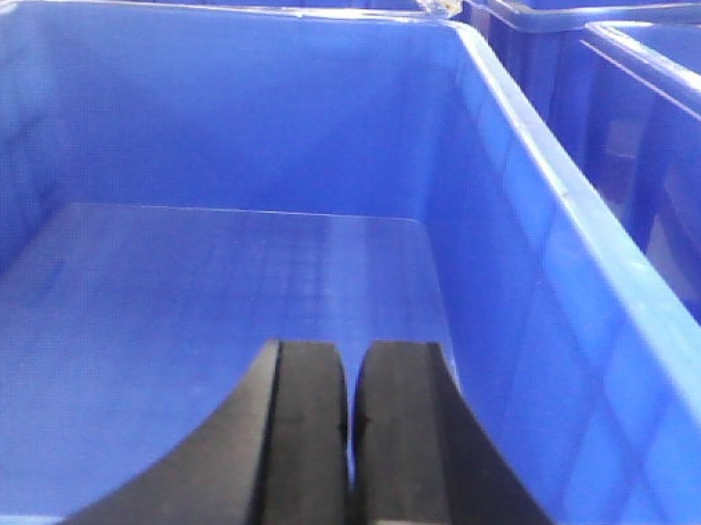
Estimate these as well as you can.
Depth reading at pixel (633, 348)?
Answer:
18.0 centimetres
Depth reading at pixel (592, 44)?
Answer:
50.5 centimetres
Depth reading at pixel (99, 421)?
Answer:
33.5 centimetres
Depth reading at pixel (44, 157)?
Answer:
47.8 centimetres
Depth reading at pixel (550, 205)?
Answer:
24.8 centimetres
Depth reading at pixel (577, 136)?
Answer:
53.5 centimetres
how about pixel (283, 428), is it farther than 20 centimetres from the camera
(yes/no)
Answer:
no
